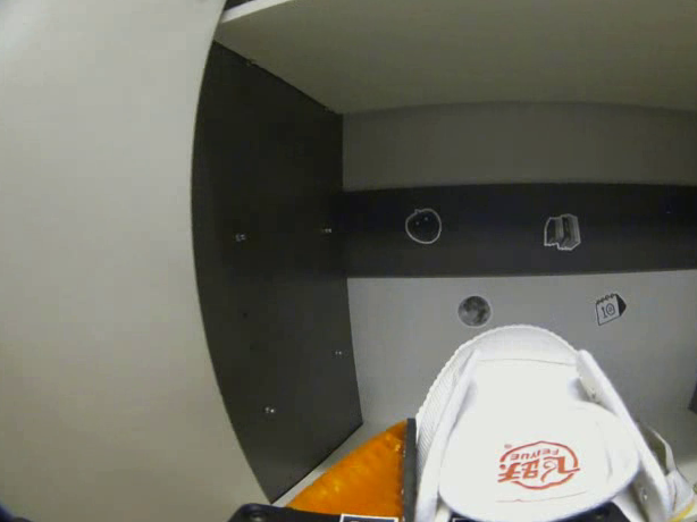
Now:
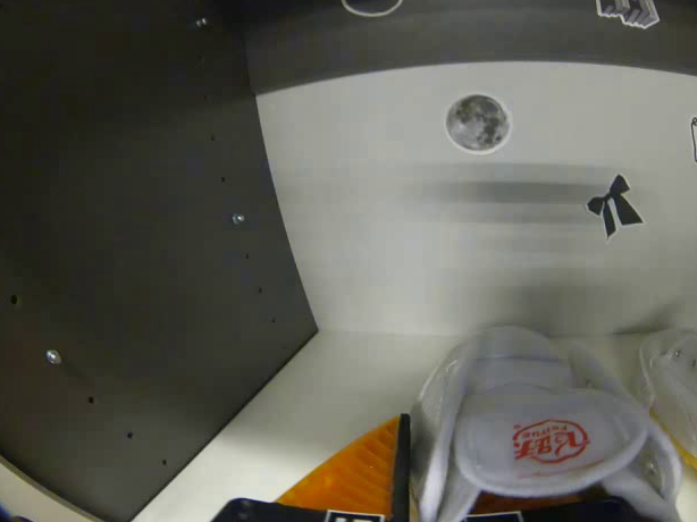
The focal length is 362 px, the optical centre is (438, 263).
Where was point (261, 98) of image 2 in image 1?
[350, 279]
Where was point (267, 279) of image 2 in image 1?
[342, 387]
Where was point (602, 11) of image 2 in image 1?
[546, 242]
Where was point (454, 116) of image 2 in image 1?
[462, 307]
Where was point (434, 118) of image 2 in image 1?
[451, 308]
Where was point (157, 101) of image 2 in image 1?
[308, 283]
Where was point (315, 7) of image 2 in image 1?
[389, 229]
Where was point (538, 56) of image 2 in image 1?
[509, 273]
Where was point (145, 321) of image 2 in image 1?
[296, 401]
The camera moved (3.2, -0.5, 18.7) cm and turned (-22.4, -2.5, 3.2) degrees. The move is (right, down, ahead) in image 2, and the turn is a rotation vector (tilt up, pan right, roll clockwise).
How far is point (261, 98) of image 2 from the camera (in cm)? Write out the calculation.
In image 1: (350, 279)
Lens distortion: too large to triangulate
Depth by eye ≈ 19.8 cm
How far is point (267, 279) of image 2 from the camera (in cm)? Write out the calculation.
In image 1: (342, 387)
Lens distortion: too large to triangulate
Depth by eye ≈ 23.2 cm
